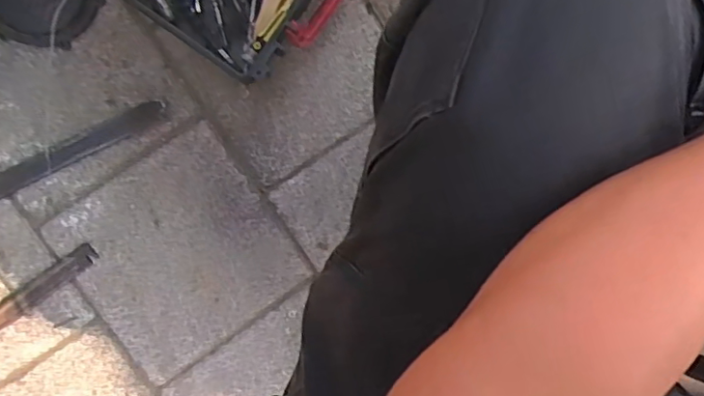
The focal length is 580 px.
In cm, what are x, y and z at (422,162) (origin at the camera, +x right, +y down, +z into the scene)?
(3.4, -1.7, 27.9)

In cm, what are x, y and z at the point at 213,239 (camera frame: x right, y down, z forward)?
(-17.5, 5.2, 73.4)

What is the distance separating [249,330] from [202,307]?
6.7cm

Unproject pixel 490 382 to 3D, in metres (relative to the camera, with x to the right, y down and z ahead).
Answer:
(0.050, 0.067, 0.208)

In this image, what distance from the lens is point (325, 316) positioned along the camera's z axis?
0.341 metres

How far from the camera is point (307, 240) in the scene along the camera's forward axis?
748 millimetres

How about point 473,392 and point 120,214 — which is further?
point 120,214

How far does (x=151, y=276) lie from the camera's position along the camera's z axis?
72.9 cm

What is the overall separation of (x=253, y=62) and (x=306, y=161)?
14.2cm

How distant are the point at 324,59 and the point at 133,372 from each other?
18.32 inches

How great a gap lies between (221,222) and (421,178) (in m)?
0.498

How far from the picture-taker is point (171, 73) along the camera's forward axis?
0.725m

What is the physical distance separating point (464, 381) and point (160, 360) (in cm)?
60.1

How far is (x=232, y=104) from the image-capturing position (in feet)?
2.412

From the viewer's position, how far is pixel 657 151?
0.291 meters

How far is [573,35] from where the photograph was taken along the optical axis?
264mm

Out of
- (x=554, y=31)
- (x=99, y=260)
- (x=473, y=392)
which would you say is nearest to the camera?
(x=473, y=392)

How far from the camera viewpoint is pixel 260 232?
74.3 cm

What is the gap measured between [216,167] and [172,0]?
20.5cm

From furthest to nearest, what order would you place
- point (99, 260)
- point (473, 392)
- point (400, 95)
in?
point (99, 260), point (400, 95), point (473, 392)

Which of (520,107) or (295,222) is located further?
(295,222)

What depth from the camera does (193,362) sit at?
73.5cm

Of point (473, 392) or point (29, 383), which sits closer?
point (473, 392)
